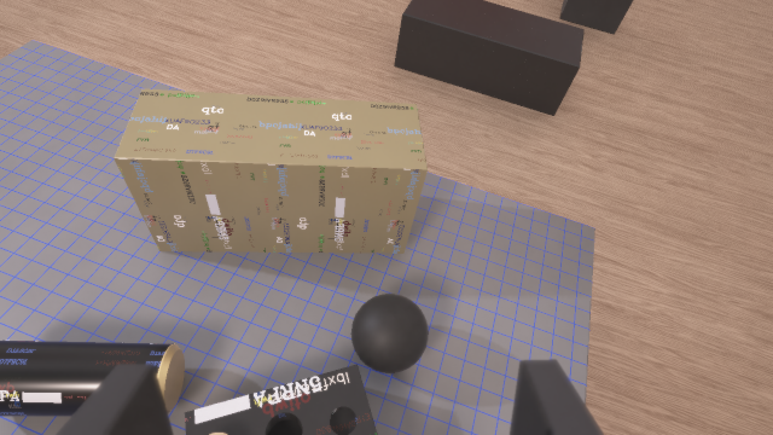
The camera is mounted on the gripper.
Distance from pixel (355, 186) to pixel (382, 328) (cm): 12.1
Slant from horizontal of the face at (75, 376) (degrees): 15
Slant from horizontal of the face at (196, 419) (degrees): 0
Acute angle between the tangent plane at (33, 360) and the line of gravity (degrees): 82
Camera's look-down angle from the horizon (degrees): 52
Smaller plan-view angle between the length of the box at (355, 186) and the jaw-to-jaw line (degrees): 3
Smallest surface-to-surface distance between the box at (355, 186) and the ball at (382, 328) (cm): 6.9
